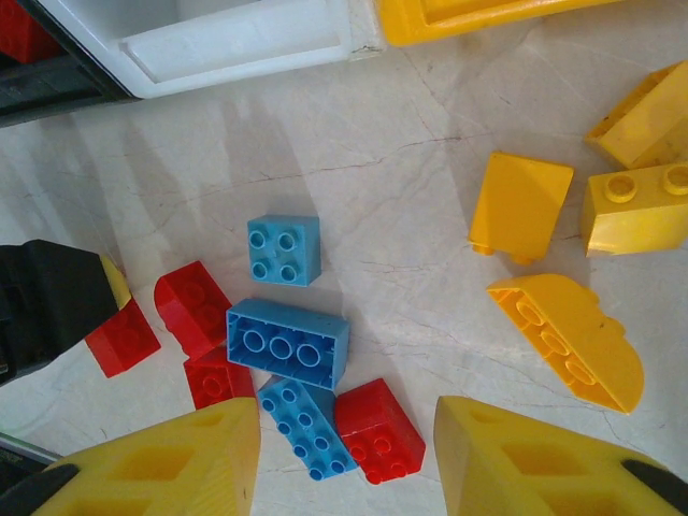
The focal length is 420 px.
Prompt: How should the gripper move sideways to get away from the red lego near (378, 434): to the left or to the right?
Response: left

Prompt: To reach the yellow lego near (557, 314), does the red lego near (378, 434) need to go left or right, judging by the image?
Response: right

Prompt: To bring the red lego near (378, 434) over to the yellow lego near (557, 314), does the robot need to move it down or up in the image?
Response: up

